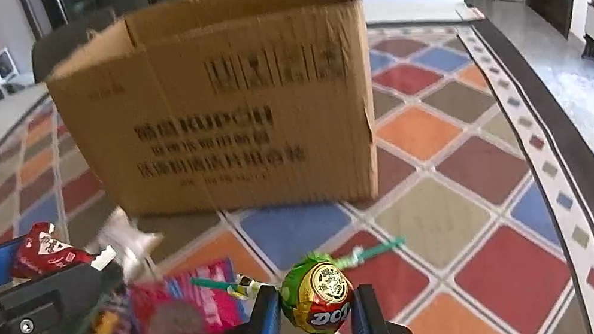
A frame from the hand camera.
1. Claim one: the Kupoh cardboard box at x=235, y=96 is longer than the round green foil-wrapped lollipop. Claim two: the Kupoh cardboard box at x=235, y=96 is shorter than the round green foil-wrapped lollipop. Which one can be rejected, claim one or claim two?
(A) claim one
(B) claim two
(B)
2. If I drag the pink packet at x=175, y=312 straight away from the round green foil-wrapped lollipop, which way does it move in the image, left or right?
(A) right
(B) left
(B)
3. If I tell you to grab whichever is farther left in the image, which do you take, the round green foil-wrapped lollipop or the pink packet at x=175, y=312?
(A) the round green foil-wrapped lollipop
(B) the pink packet
(B)
4. If the two objects were actually the same size, which would look smaller in the image, the pink packet at x=175, y=312 or the round green foil-wrapped lollipop?
(A) the pink packet
(B) the round green foil-wrapped lollipop
(A)
5. Lit by the same flash from equal distance, which of the Kupoh cardboard box at x=235, y=96 or the round green foil-wrapped lollipop would block less of the light?
(A) the round green foil-wrapped lollipop
(B) the Kupoh cardboard box
(A)
